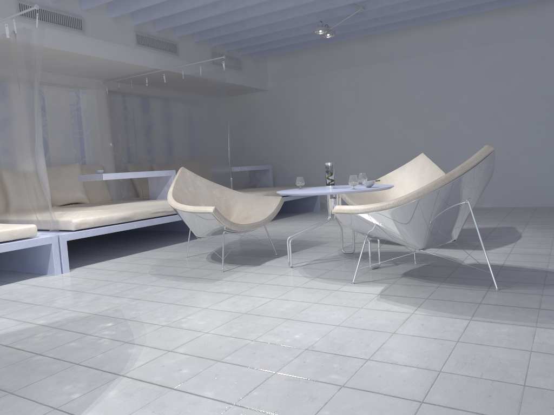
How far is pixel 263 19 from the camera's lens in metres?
5.86

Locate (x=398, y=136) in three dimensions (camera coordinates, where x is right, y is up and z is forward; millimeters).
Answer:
(1774, 1031, 7007)

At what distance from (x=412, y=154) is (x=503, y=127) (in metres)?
1.24

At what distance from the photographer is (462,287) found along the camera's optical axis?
2600mm

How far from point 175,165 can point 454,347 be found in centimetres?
466

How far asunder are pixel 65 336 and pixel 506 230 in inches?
151

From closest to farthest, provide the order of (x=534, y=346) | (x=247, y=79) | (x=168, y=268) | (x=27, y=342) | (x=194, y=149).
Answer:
(x=534, y=346) → (x=27, y=342) → (x=168, y=268) → (x=194, y=149) → (x=247, y=79)

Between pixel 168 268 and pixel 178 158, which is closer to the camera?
pixel 168 268

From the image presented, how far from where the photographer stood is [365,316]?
221cm

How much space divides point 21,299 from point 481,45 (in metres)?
6.07

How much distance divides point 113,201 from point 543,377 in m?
5.37

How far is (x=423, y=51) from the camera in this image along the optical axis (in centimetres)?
670

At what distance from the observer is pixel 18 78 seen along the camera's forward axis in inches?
145

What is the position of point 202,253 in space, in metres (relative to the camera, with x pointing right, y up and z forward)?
(-0.65, -0.40, 4.17)

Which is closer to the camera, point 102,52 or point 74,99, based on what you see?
point 102,52

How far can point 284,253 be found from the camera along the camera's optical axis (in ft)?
12.9

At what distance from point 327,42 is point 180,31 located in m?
2.14

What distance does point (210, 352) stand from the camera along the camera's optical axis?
1888 mm

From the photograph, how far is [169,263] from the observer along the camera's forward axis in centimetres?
378

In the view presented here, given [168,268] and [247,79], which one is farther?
[247,79]

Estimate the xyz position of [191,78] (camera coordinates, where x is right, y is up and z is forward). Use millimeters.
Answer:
(-994, 1511, 5594)

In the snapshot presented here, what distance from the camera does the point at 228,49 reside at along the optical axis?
23.0 ft

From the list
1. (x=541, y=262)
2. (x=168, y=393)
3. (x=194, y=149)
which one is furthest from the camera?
(x=194, y=149)
